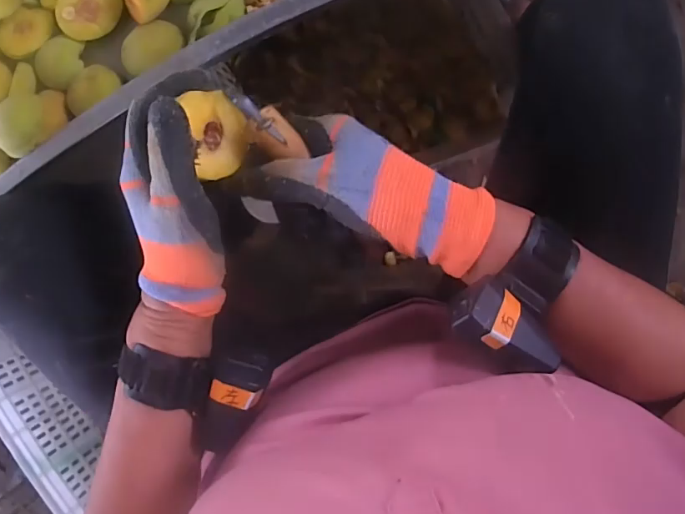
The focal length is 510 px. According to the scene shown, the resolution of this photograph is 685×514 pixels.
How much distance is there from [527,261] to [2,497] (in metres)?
1.089

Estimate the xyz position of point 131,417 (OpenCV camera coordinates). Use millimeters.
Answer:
(-140, 106, 310)

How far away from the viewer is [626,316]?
272 mm

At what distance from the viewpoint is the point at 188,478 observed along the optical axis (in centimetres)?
32.8

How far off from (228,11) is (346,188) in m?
0.223

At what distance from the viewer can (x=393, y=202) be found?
276 mm

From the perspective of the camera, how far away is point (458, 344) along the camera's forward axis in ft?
1.022

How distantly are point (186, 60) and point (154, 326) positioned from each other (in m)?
0.215

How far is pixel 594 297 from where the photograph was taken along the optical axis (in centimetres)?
27.7

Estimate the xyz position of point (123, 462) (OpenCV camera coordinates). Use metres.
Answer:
(-0.148, 0.138, 0.306)

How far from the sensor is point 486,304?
264 mm

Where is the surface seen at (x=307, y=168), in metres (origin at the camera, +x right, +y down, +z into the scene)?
(-0.019, -0.050, 0.286)

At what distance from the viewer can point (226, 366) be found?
0.311m

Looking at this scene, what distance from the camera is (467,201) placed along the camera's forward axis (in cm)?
28.1

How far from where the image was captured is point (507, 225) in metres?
0.282

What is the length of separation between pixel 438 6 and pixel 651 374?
545 mm
